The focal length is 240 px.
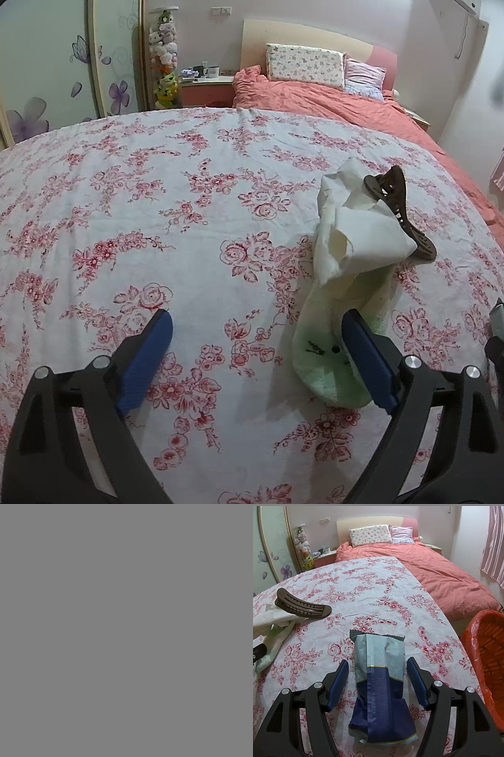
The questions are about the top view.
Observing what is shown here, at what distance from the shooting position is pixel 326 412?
94mm

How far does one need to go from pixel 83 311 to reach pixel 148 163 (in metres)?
0.15

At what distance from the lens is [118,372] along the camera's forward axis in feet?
0.22

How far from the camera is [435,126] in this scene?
6.405ft

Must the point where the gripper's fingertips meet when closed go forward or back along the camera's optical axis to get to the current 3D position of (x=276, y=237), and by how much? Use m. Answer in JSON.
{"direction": "forward", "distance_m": 0.029}

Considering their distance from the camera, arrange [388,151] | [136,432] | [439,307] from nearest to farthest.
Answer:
[136,432], [439,307], [388,151]

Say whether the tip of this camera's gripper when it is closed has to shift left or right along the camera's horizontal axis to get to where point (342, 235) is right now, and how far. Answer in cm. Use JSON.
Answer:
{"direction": "right", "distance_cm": 3.6}

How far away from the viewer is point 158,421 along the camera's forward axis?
8.5cm

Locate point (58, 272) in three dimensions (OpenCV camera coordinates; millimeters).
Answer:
(-136, 14, 126)

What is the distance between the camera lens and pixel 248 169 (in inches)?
8.16

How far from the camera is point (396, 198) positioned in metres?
0.12

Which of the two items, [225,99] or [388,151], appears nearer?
[388,151]

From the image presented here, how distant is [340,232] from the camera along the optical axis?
99 mm

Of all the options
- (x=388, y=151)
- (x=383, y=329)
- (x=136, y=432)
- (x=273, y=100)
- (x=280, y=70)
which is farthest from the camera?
(x=280, y=70)

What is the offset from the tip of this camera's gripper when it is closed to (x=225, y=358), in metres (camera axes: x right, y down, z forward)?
(-0.017, 0.017, -0.021)

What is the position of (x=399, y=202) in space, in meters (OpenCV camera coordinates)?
(0.088, -0.030, 0.121)

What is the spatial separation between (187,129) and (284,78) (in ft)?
5.59

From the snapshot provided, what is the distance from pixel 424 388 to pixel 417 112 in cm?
303.5

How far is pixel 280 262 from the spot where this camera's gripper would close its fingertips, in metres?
0.04

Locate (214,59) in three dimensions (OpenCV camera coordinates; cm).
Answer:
(-32.9, -164.4, 152.3)

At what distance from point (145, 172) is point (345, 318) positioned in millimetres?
202

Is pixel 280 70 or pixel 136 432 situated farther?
pixel 280 70

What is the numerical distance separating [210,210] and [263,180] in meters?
0.06

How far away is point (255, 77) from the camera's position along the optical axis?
135.6 cm

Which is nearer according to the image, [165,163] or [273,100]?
[165,163]

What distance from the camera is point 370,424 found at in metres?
0.09

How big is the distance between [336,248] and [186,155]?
0.18m
